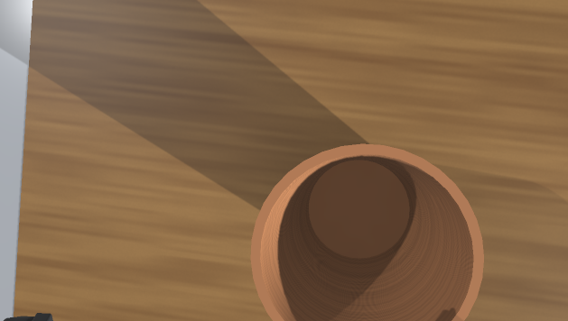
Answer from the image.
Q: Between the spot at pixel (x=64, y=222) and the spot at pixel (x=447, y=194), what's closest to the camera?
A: the spot at pixel (x=447, y=194)
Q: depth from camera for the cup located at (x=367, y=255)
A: 24.5 centimetres
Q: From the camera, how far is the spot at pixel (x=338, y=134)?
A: 24.4 centimetres
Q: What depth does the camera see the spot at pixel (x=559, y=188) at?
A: 23.7 centimetres
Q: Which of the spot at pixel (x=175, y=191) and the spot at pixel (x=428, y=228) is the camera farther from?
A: the spot at pixel (x=175, y=191)
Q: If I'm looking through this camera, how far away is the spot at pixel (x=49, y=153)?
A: 25.9 centimetres
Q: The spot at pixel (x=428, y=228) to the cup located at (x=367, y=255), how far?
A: 4.0 centimetres
